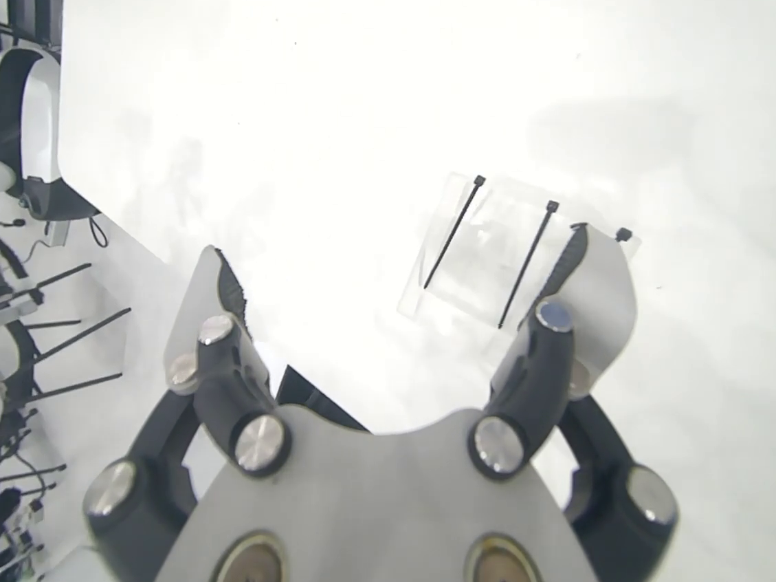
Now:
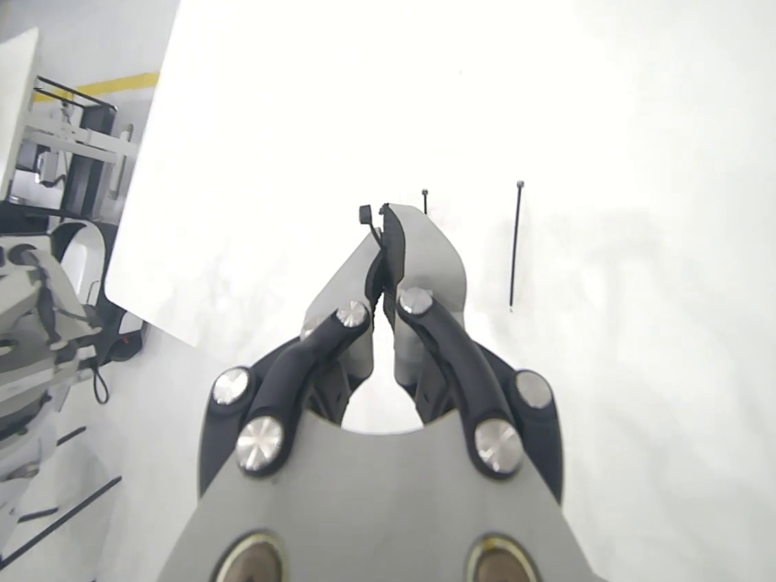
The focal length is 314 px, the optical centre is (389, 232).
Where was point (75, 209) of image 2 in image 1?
[27, 27]
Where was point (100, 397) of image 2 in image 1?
[100, 241]
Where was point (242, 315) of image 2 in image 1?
[217, 245]
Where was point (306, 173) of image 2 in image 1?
[301, 74]
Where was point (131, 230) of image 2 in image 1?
[74, 99]
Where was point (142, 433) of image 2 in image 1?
[144, 277]
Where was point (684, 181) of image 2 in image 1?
out of view
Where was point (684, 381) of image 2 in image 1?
[729, 470]
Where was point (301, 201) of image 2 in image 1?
[292, 117]
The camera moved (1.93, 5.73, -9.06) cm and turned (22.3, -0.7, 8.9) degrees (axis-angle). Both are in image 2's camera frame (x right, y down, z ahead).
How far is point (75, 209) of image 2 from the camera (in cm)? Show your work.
Match in image 1: (27, 27)
Lens distortion: too large to triangulate
Depth by eye ≈ 172.1 cm
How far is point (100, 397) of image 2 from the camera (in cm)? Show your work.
Match in image 1: (100, 241)
Lens distortion: too large to triangulate
Depth by eye ≈ 168.1 cm
